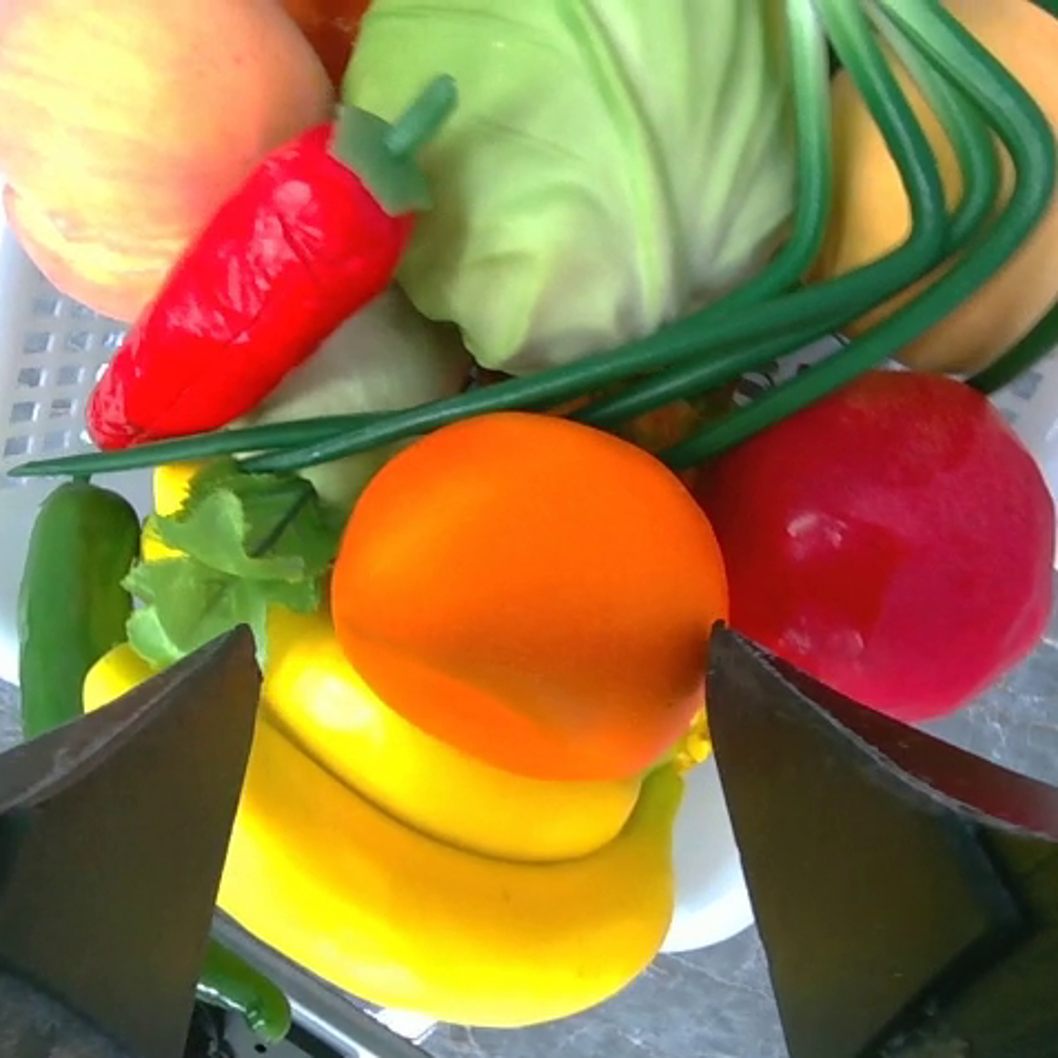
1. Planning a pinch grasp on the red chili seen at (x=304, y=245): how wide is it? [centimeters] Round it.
It measures about 3 centimeters.
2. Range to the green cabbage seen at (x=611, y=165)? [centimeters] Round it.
It's roughly 15 centimeters from the lens.
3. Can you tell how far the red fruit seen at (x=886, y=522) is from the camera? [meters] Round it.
Somewhere near 0.15 meters.
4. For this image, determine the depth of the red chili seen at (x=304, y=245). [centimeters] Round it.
The camera is 15 centimeters from the red chili seen at (x=304, y=245).
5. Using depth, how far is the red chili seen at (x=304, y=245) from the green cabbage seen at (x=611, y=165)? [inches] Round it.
Just about 2 inches.
